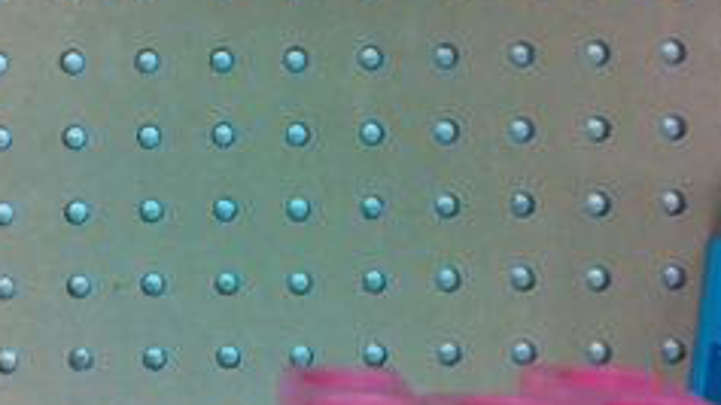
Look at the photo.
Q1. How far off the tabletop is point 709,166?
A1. 0.000m.

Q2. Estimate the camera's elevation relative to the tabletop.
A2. 0.317m.

